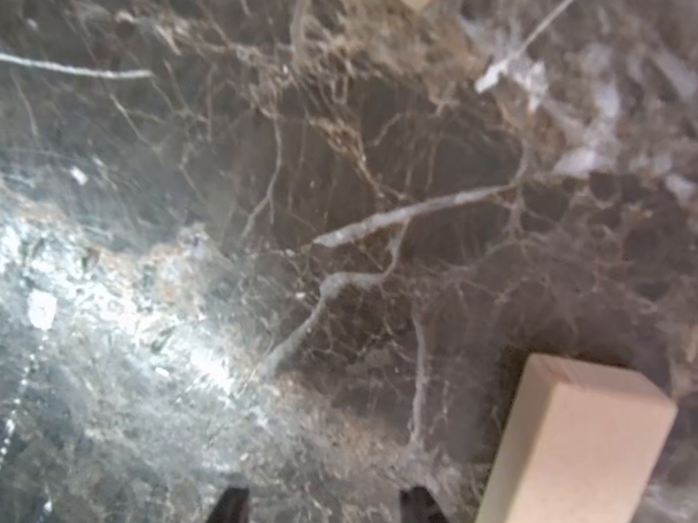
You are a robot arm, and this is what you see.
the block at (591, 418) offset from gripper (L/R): right: 60 millimeters
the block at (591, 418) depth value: 104 millimeters
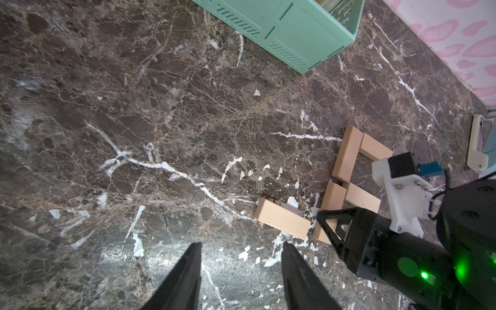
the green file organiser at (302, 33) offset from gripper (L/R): right: 73 millimeters
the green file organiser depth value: 212 millimeters
